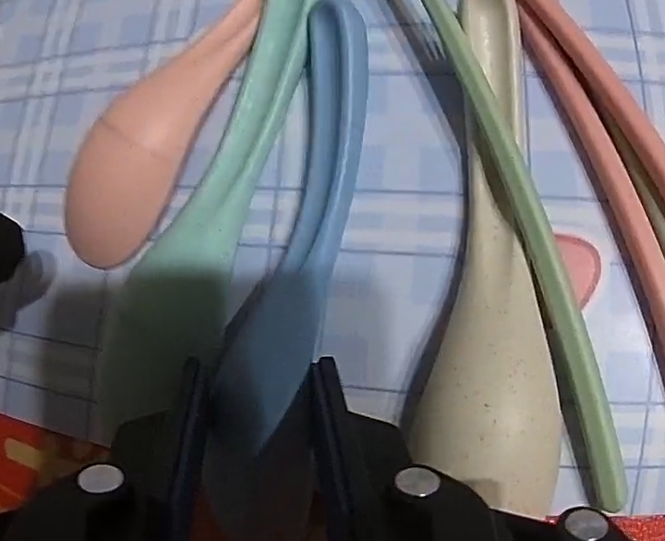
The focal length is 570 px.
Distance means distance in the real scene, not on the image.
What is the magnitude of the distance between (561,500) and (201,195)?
123mm

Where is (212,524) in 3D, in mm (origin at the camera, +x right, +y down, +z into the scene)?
(-31, 70, 143)

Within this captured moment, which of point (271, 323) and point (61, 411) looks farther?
point (61, 411)

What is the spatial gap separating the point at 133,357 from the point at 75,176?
2.33 inches

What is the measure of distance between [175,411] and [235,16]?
11.8cm

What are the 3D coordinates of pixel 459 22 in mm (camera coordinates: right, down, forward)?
(35, -64, 137)

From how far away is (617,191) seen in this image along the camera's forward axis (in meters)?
0.13

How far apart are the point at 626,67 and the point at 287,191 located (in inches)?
4.05

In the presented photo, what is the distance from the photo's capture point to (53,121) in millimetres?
176

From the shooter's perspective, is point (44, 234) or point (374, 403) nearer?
point (374, 403)

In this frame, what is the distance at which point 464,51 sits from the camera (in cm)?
13.2

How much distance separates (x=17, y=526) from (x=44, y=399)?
10.3 centimetres

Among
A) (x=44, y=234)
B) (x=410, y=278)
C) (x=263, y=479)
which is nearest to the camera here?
(x=263, y=479)

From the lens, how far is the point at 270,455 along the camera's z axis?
119 mm

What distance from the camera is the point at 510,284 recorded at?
0.418 feet

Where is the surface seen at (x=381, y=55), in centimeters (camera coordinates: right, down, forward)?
(1.5, -6.0, 15.3)

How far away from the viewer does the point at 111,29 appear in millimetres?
177

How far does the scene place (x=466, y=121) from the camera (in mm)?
141

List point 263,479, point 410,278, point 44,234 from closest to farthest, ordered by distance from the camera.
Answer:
point 263,479 → point 410,278 → point 44,234

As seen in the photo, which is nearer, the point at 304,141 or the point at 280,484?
the point at 280,484

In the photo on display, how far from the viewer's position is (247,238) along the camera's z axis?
153 mm

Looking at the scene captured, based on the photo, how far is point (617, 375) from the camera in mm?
127

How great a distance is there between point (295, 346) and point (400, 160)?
0.185ft
